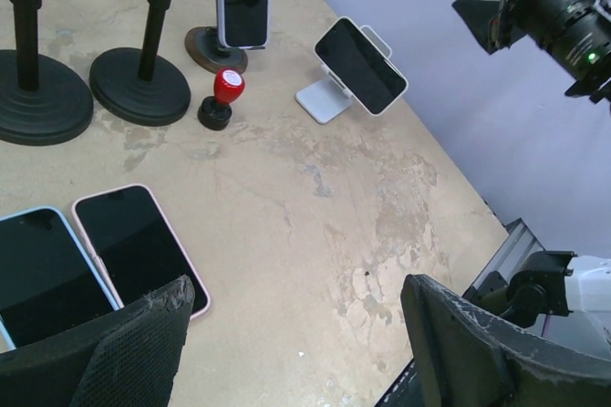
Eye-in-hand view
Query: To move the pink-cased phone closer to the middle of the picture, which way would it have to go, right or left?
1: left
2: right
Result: 2: right
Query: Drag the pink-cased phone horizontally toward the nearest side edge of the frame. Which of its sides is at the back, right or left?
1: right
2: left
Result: 1: right
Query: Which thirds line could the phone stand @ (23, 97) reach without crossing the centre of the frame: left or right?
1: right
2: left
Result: 2: left
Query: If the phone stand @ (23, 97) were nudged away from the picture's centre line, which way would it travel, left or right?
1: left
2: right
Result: 1: left
